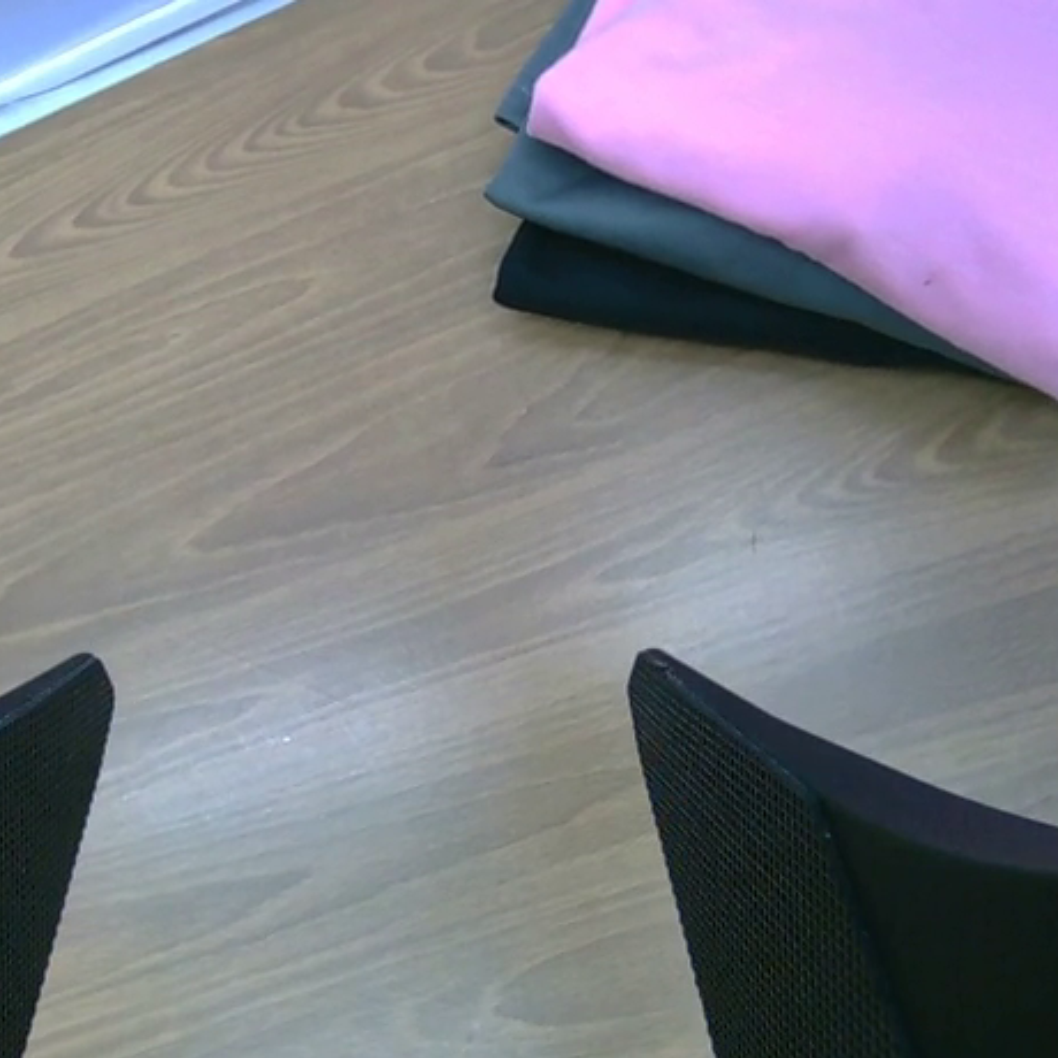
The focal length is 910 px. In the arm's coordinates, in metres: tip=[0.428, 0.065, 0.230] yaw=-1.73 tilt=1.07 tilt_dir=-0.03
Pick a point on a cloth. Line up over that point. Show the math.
Cloth: at (928, 148)
Where the gripper would land: (517, 703)
Gap right in the picture ≈ 0.136 m
Gap up in the picture ≈ 0.155 m
Picture right, in the arm's axes = (cos(yaw), sin(yaw)) = (cos(-1.73), sin(-1.73)) = (-0.159, -0.987)
Picture up, in the arm's axes = (-sin(yaw), cos(yaw)) = (0.987, -0.159)
Move = gap right × picture right + gap up × picture up = 0.136 × (-0.159, -0.987) + 0.155 × (0.987, -0.159) = (0.131, -0.159) m
Goal = tip + move = (0.428, 0.065) + (0.131, -0.159) = (0.559, -0.094) m
Distance to move = √(0.131² + (-0.159)²) = 0.206 m
Already lined up (within 0.02 m)? 0.206 ≥ 0.02, so no
